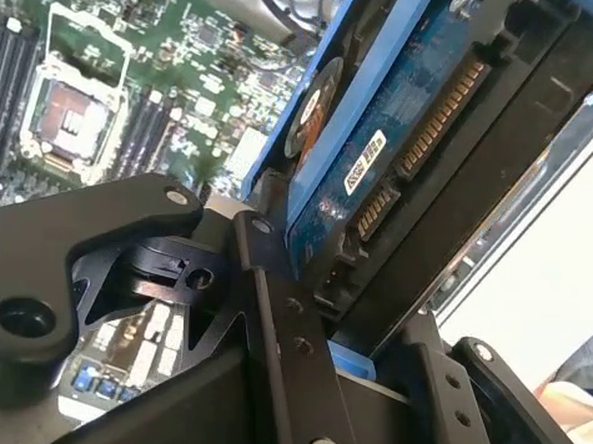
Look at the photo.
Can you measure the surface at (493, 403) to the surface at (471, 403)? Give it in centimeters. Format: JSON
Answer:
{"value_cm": 1.8}
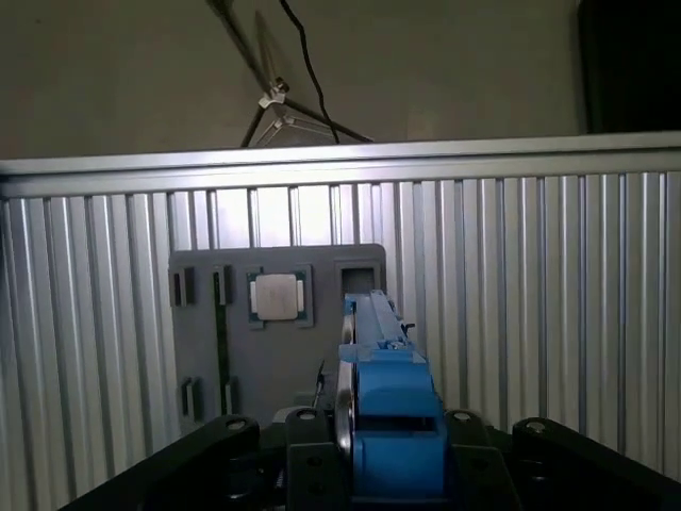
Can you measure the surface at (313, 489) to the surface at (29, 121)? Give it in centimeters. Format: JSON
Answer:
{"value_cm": 148.0}
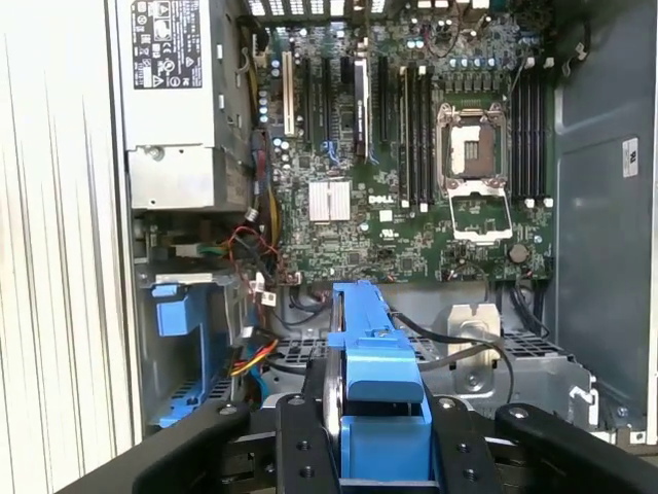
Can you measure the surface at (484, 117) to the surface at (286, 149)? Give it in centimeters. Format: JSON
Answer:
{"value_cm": 21.9}
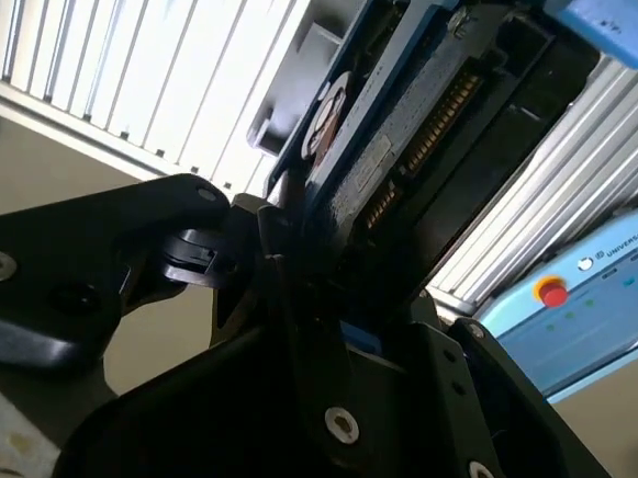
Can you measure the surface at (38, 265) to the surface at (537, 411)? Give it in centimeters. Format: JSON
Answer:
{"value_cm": 10.3}
